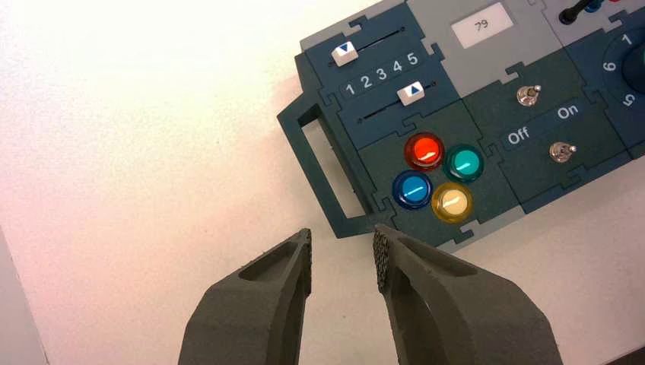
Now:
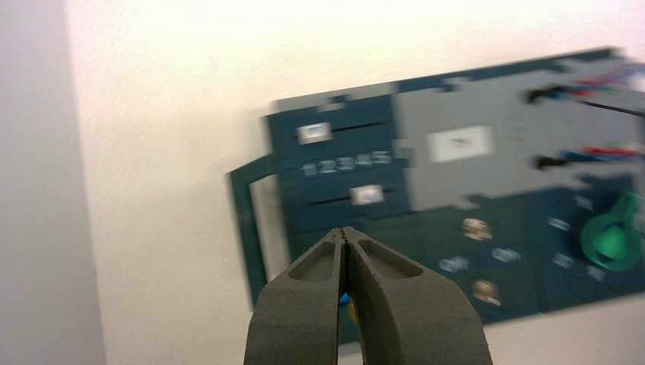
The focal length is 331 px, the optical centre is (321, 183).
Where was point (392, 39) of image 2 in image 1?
[244, 55]
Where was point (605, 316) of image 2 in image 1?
[562, 231]
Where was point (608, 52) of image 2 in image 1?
out of view
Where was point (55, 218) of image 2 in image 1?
out of view
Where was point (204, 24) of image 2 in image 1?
[81, 108]
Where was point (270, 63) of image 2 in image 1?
[146, 118]
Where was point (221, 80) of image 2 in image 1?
[109, 149]
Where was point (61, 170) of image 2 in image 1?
out of view
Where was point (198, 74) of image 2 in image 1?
[89, 152]
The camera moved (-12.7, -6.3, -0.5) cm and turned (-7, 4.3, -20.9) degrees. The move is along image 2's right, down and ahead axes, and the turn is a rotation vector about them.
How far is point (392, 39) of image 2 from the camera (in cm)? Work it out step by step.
Match in image 1: (244, 55)
Lens distortion: small
With the camera's turn undone = (244, 55) rotated by (7, -4.3, 20.9) degrees = (275, -22)
Disparity in x = 275 - 392 = -117 px
Pixels from centre = 275 - 321 = -46 px
Depth = (focal length × move right - pixels from centre × move ahead) / disparity = (331 × (-12.7) - (-46) × (-0.5)) / (-117) = (-4203.7 - 23) / (-117) = -4226.7 / (-117) = 36.1 cm
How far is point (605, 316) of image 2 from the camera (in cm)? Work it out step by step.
Match in image 1: (562, 231)
Lens distortion: small
With the camera's turn undone = (562, 231) rotated by (7, -4.3, 20.9) degrees = (498, 262)
Disparity in x = 498 - 605 = -107 px
Pixels from centre = 498 - 321 = 177 px
Depth = (focal length × move right - pixels from centre × move ahead) / disparity = (331 × (-12.7) - 177 × (-0.5)) / (-107) = (-4203.7 - (-88.5)) / (-107) = -4115.2 / (-107) = 38.5 cm
